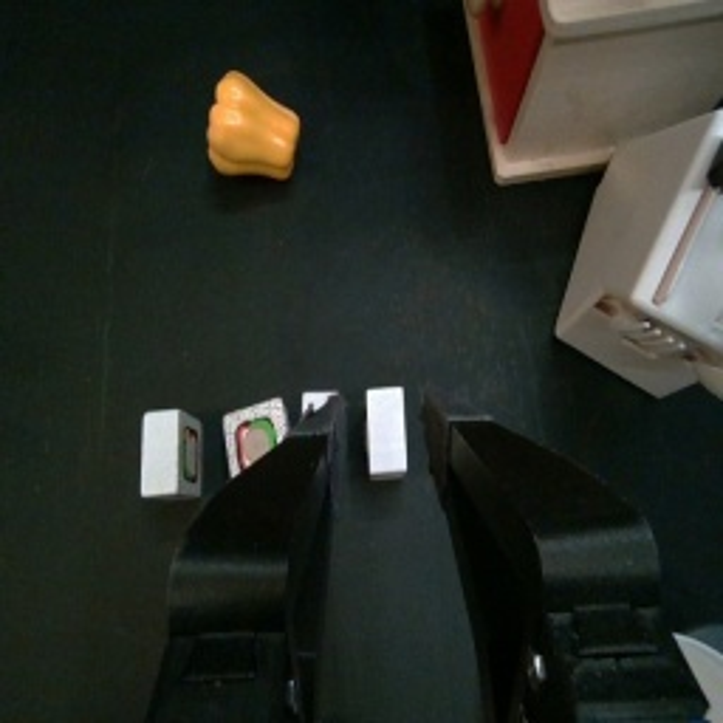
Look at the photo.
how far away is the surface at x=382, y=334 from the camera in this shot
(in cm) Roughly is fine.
30 cm
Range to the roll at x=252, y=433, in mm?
267 mm
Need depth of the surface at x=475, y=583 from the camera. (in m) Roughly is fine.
0.11 m
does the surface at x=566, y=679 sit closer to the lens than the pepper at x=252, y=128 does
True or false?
true
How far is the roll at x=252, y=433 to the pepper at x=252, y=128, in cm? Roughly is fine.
15 cm
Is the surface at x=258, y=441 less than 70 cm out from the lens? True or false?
true
